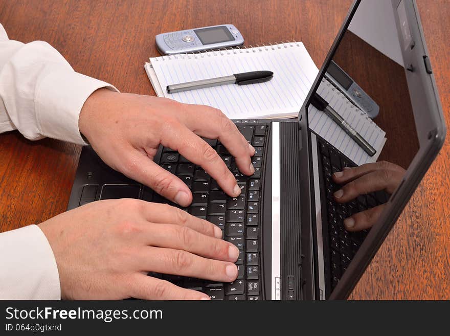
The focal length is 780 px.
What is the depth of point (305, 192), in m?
0.876
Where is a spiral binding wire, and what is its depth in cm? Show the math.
Location: (230, 50)
Edge pixels: (152, 59), (298, 43)
Size in pixels = sqrt((298 - 152)^2 + (59 - 43)^2) = 147 px
Actual size ≈ 20.3 cm
Distance from the camera = focal length * actual size / size in pixels = 780 * 20.3 / 147 = 107.7 cm
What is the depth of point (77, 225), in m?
0.807
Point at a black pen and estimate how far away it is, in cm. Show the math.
Location: (223, 81)
Edge pixels: (165, 89), (273, 74)
Size in pixels = sqrt((273 - 165)^2 + (89 - 74)^2) = 109 px
Actual size ≈ 14.2 cm
Distance from the camera = focal length * actual size / size in pixels = 780 * 14.2 / 109 = 101.6 cm
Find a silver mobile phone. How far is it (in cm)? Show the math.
Location: (198, 40)
Edge pixels: (156, 44), (241, 35)
Size in pixels = sqrt((241 - 156)^2 + (44 - 35)^2) = 85 px
Actual size ≈ 11.8 cm
Distance from the camera = focal length * actual size / size in pixels = 780 * 11.8 / 85 = 108.3 cm
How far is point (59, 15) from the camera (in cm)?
110.5
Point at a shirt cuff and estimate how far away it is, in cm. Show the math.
Location: (64, 103)
Edge pixels: (49, 137), (77, 73)
Size in pixels = sqrt((77 - 49)^2 + (137 - 73)^2) = 70 px
Actual size ≈ 8.2 cm
Distance from the camera = focal length * actual size / size in pixels = 780 * 8.2 / 70 = 91.4 cm
